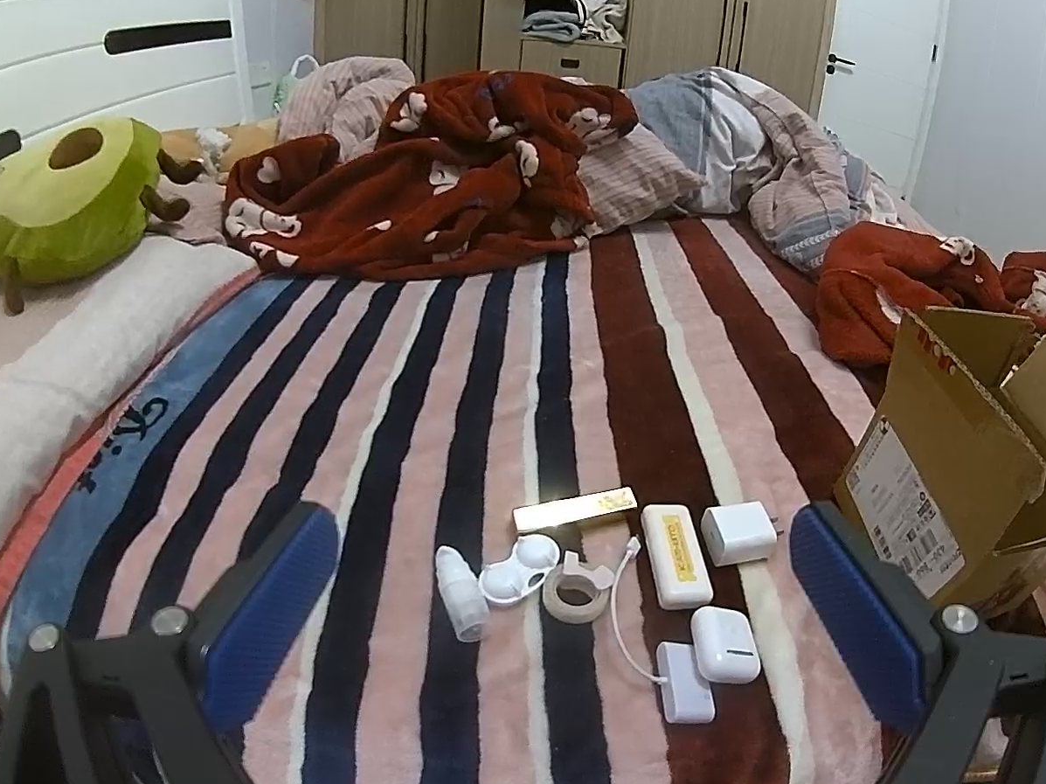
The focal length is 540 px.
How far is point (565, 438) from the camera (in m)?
0.45
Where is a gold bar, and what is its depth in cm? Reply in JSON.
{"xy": [574, 507], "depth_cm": 37.0}
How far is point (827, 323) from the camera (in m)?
0.59
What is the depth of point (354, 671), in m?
0.26
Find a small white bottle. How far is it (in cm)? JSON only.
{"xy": [463, 593], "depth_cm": 30.1}
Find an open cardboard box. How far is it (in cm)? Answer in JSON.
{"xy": [979, 440], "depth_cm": 23.0}
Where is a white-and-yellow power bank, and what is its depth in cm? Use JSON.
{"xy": [675, 555], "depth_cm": 34.0}
